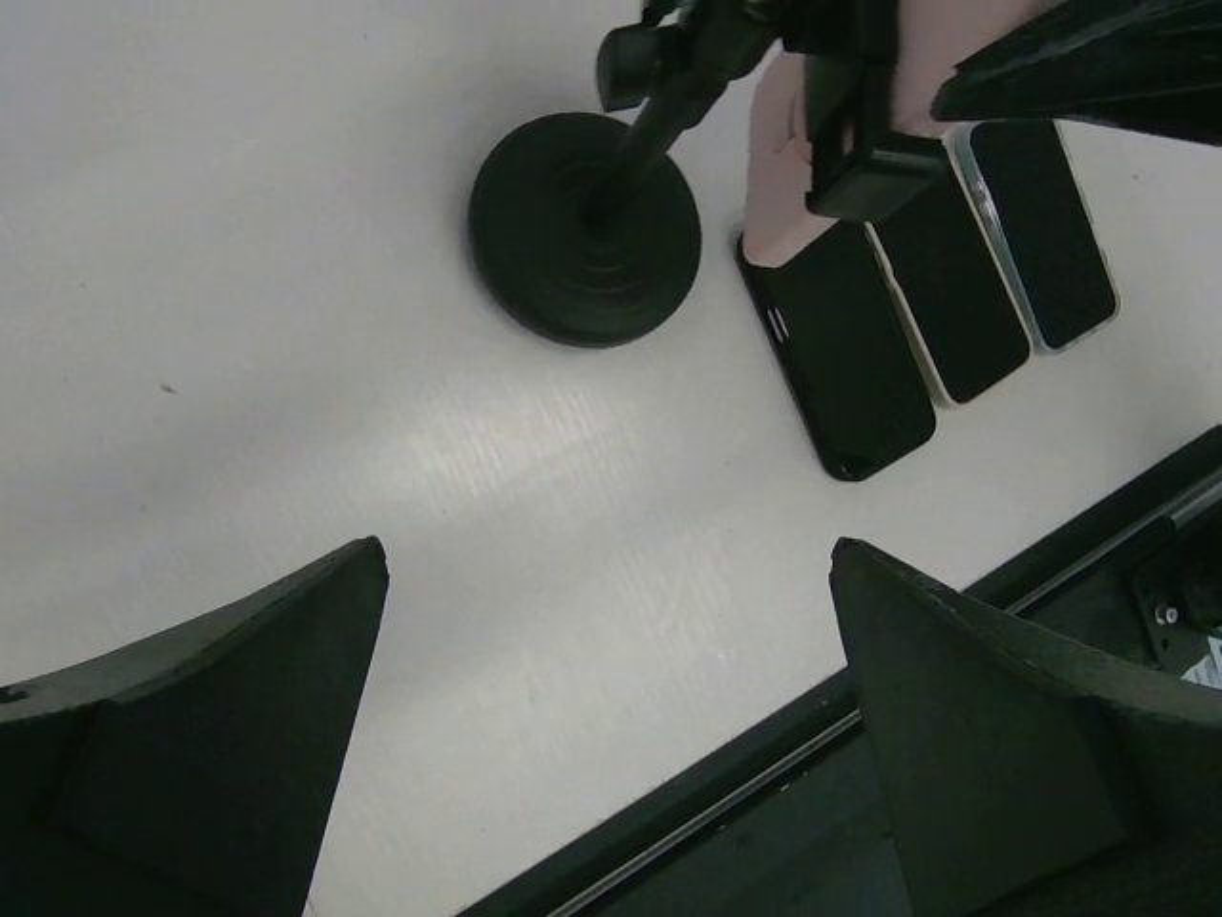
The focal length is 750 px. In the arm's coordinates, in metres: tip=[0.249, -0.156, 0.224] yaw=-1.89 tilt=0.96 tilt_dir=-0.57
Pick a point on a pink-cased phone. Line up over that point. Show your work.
Pink-cased phone: at (944, 33)
Where the gripper would land: (457, 522)
Gap right in the picture ≈ 0.075 m
Gap up in the picture ≈ 0.114 m
Picture right, in the arm's axes = (cos(yaw), sin(yaw)) = (cos(-1.89), sin(-1.89)) = (-0.314, -0.949)
Picture up, in the arm's axes = (-sin(yaw), cos(yaw)) = (0.949, -0.314)
Move = gap right × picture right + gap up × picture up = 0.075 × (-0.314, -0.949) + 0.114 × (0.949, -0.314) = (0.085, -0.107) m
Goal = tip + move = (0.249, -0.156) + (0.085, -0.107) = (0.334, -0.263) m
Length of the move = √(0.085² + (-0.107)²) = 0.137 m
Lined up already (within 0.02 m)? 0.137 ≥ 0.02, so no
